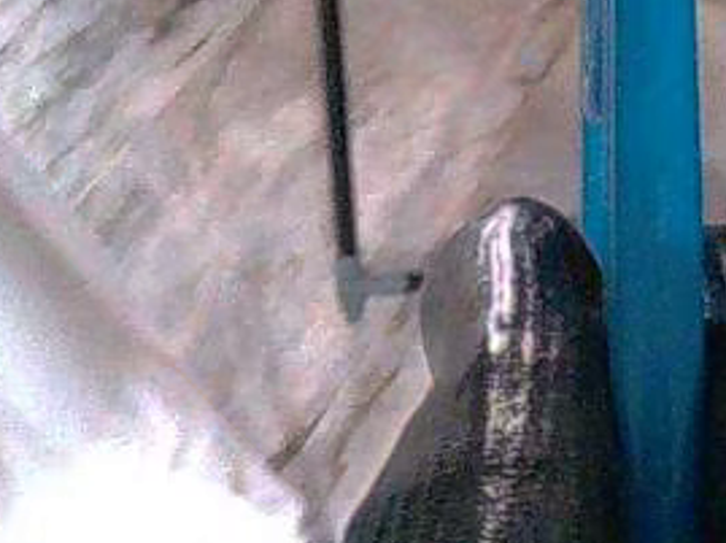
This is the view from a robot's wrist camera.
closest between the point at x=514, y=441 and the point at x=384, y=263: The point at x=514, y=441
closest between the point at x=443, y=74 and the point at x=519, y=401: The point at x=519, y=401
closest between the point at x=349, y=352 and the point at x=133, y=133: The point at x=349, y=352
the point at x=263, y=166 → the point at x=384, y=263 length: 15.1 cm
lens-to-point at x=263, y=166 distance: 96.0 cm
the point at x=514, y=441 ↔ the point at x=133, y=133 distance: 95.7 cm
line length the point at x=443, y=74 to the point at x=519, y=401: 94.9 cm
